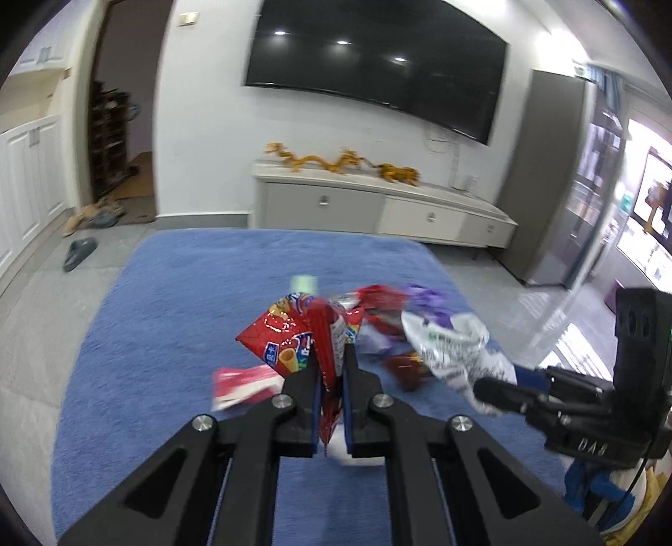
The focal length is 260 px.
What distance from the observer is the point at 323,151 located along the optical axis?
4.177 feet

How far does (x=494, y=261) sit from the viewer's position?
1.794 m

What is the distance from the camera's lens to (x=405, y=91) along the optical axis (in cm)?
107.0

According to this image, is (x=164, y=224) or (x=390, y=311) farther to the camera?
(x=164, y=224)

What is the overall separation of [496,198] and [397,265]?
75.52 inches

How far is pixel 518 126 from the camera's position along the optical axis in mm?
1349

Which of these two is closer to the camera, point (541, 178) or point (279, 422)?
point (279, 422)

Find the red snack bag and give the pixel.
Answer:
[293,336]

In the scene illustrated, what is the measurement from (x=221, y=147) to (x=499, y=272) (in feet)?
6.583

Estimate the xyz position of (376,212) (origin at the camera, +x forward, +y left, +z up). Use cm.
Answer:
(127.0, -22.3, 36.1)

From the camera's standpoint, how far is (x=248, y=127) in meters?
1.091

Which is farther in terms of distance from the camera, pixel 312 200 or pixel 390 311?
pixel 312 200

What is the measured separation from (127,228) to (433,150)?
6.661 ft

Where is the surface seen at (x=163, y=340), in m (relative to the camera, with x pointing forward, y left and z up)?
(0.246, 0.195, -0.066)

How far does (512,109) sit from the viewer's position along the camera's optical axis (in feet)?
4.105

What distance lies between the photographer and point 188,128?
0.997 metres

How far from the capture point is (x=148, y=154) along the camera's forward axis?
276.0 centimetres

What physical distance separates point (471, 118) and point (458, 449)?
1.806 meters
